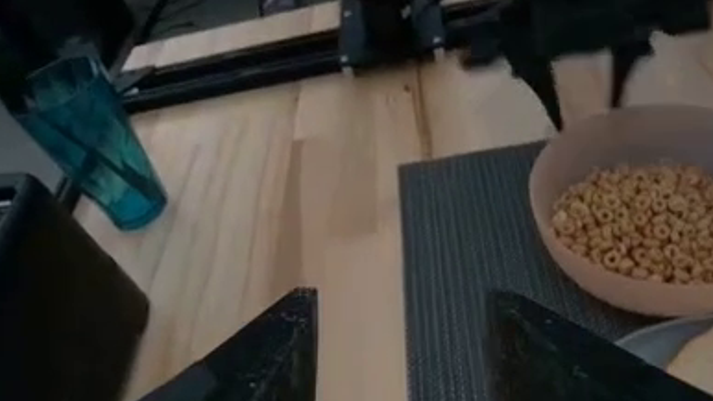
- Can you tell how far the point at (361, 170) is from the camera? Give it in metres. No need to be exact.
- 0.60 metres
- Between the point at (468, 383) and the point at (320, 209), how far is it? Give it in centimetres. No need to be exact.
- 23 centimetres
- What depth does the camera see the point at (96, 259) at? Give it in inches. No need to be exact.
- 18 inches
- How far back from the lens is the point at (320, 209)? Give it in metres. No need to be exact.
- 0.57 metres
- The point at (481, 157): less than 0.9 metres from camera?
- yes
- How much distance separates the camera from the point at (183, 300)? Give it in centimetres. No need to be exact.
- 52 centimetres
